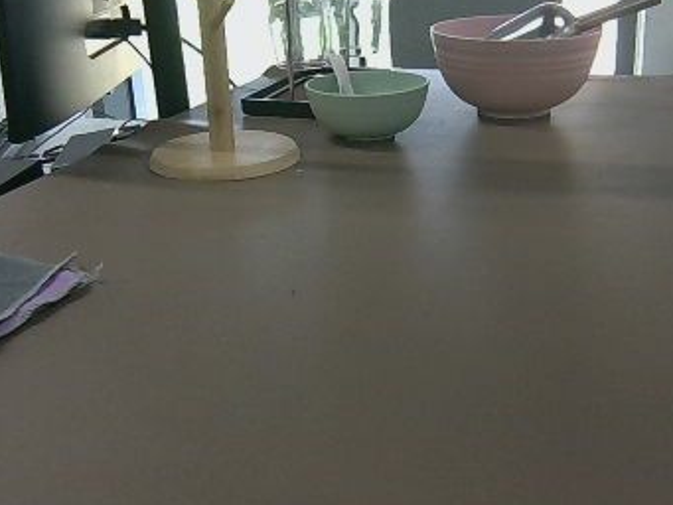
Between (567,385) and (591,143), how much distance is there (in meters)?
0.49

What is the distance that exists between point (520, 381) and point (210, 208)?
1.239 feet

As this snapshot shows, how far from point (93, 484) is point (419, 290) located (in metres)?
0.26

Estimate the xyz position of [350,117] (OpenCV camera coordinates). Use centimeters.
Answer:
(1.4, -13.9, 94.3)

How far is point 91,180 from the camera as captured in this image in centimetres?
88.0

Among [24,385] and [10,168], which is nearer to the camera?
[24,385]

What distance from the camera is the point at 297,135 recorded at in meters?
1.01

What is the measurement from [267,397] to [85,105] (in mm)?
668

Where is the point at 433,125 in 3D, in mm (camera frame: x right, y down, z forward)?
(109, -143, 1025)

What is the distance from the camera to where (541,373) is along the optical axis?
499 mm

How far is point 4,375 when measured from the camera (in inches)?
20.85

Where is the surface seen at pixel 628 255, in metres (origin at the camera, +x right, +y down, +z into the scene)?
(0.208, 0.002, 0.646)

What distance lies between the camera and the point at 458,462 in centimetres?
42.8

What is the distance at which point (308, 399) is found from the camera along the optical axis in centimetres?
48.9

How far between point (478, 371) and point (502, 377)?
0.047 feet

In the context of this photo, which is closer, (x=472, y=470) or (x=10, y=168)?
(x=472, y=470)

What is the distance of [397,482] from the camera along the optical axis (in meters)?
0.42

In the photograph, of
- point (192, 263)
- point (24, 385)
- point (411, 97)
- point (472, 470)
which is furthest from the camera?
point (411, 97)

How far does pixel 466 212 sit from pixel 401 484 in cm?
36.8

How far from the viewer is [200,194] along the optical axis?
0.83 meters

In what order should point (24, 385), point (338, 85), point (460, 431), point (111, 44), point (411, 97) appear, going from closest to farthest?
point (460, 431) → point (24, 385) → point (411, 97) → point (338, 85) → point (111, 44)

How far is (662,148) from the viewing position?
89.0 cm

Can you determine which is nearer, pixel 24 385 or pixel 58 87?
pixel 24 385
